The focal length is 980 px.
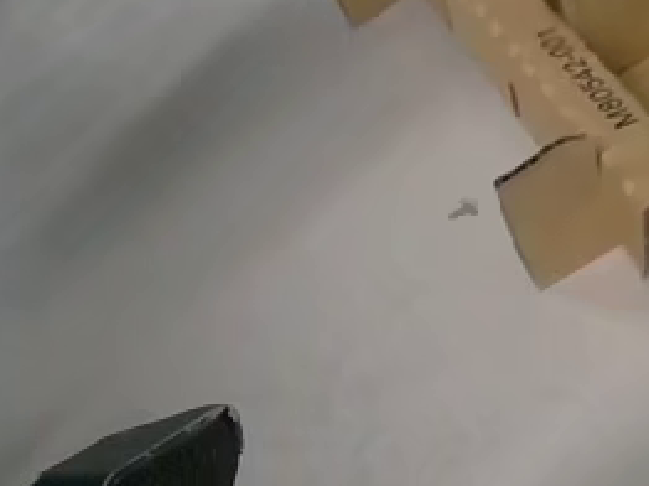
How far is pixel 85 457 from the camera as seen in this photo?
82mm

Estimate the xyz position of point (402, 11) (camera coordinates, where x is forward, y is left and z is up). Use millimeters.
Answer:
(341, -27, 77)

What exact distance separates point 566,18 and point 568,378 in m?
0.102

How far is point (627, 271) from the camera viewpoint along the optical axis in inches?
9.83

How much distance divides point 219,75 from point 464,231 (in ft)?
0.387

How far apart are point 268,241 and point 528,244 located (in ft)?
0.302

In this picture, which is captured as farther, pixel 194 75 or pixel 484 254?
pixel 194 75

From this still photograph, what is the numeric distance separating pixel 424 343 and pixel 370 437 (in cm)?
3.0

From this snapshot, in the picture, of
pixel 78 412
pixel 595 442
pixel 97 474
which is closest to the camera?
pixel 97 474

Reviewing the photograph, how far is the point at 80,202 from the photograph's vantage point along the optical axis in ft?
1.132

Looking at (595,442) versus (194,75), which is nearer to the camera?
(595,442)

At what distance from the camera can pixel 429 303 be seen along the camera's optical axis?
0.270 meters

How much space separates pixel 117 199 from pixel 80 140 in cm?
3.7

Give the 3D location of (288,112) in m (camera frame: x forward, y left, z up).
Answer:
(0.333, 0.010, 0.042)

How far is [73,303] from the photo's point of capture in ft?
1.047

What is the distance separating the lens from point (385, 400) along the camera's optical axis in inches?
10.14

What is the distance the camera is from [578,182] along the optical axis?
23.4 centimetres

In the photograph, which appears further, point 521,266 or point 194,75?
point 194,75

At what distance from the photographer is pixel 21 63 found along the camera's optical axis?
40.4 centimetres

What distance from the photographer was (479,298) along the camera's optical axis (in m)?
0.265

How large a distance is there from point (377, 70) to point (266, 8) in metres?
0.059

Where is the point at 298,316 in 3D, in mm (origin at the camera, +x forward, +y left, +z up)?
(284, 7, -21)

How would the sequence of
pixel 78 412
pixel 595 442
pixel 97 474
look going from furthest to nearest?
pixel 78 412 > pixel 595 442 > pixel 97 474
